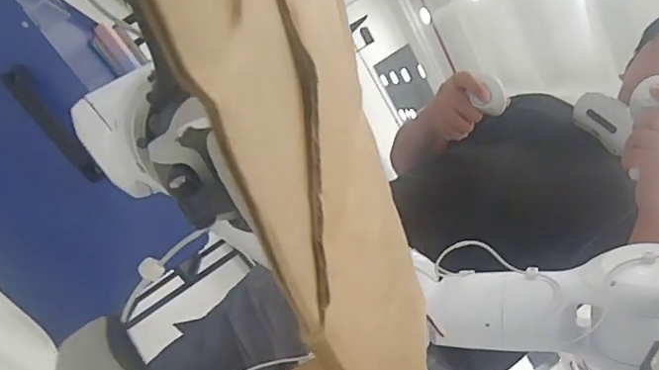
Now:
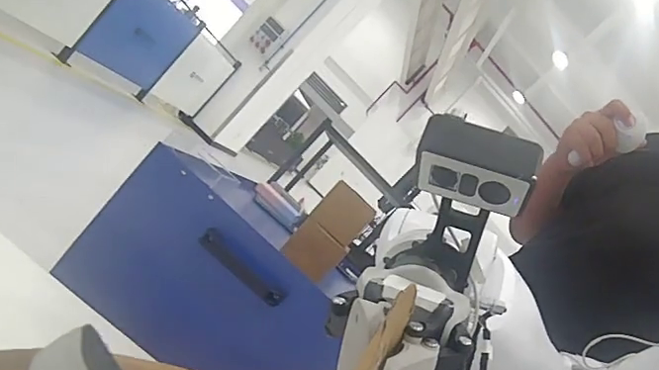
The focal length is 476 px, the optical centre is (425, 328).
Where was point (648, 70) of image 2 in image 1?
[552, 31]
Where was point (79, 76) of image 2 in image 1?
out of view
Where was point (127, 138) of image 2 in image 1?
out of view
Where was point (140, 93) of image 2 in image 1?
out of view
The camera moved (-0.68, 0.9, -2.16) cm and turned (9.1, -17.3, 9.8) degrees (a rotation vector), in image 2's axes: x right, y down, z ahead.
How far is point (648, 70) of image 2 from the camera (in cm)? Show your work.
In image 1: (552, 31)
Lens distortion: too large to triangulate
Estimated depth ≈ 555.6 cm
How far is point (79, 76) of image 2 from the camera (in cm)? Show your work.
In image 1: out of view, so can't triangulate
Estimated depth ≈ 395.3 cm
